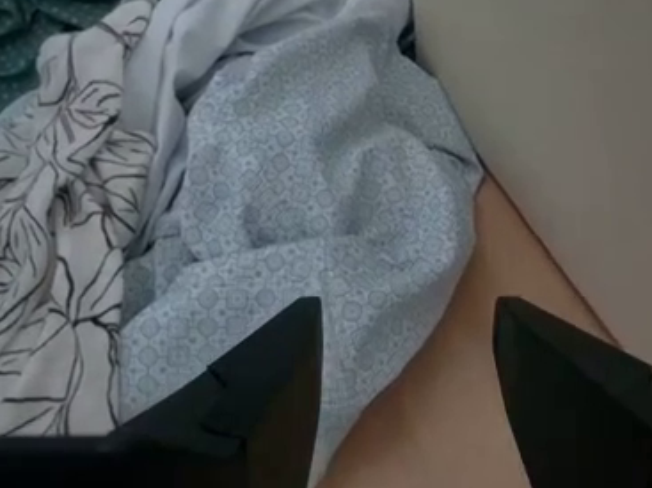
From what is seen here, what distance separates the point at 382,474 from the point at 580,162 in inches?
6.41

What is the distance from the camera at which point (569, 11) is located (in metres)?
0.203

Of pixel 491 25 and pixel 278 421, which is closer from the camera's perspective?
pixel 278 421

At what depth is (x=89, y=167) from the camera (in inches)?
10.41

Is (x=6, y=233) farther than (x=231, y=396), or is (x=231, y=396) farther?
(x=6, y=233)

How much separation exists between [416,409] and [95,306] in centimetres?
15.1

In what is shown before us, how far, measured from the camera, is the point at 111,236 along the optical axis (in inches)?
9.70

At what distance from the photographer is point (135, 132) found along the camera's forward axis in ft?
0.899

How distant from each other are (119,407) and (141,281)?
55mm

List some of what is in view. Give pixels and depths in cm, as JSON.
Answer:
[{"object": "pale blue shirt", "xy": [295, 203], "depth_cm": 23.9}]

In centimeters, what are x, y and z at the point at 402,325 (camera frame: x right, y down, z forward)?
(3.1, 3.3, 23.2)

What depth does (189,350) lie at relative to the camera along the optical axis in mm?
222

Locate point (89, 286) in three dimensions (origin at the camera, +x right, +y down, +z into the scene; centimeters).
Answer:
(-9.3, 1.7, 23.2)

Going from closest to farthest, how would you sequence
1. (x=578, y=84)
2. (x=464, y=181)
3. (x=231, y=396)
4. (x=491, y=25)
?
(x=231, y=396)
(x=578, y=84)
(x=491, y=25)
(x=464, y=181)

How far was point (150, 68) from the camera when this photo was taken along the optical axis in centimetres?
28.5

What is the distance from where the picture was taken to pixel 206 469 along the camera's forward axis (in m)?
0.050

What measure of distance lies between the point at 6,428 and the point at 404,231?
0.562 feet

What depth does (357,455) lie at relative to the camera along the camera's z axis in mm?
268
